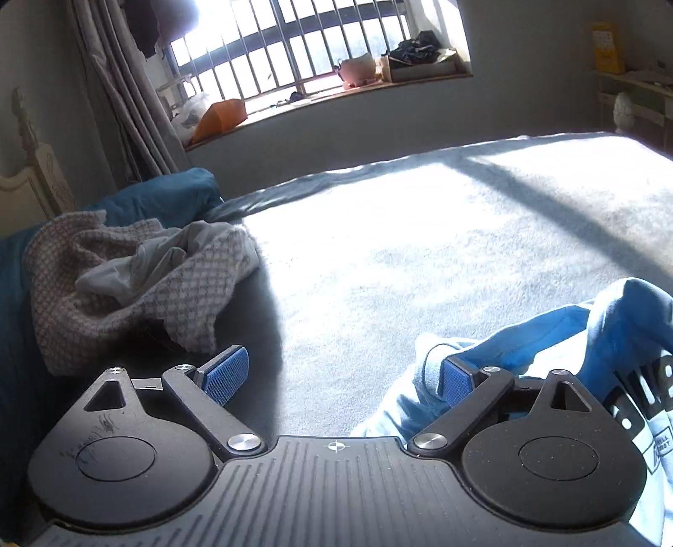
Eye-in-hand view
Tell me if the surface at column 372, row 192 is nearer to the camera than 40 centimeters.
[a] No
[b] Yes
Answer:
[a] No
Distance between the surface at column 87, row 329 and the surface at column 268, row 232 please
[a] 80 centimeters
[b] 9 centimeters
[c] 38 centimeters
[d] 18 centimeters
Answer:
[c] 38 centimeters
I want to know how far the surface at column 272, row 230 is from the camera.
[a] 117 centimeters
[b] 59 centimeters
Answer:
[b] 59 centimeters
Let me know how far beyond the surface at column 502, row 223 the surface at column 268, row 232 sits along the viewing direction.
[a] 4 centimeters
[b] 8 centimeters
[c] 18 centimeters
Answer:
[c] 18 centimeters
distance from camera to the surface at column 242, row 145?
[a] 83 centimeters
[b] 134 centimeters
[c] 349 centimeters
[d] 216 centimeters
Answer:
[b] 134 centimeters
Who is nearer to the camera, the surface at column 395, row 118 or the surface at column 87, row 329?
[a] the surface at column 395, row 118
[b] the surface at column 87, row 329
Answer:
[b] the surface at column 87, row 329
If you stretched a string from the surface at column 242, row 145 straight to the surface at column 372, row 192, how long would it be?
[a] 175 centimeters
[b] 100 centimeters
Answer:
[b] 100 centimeters
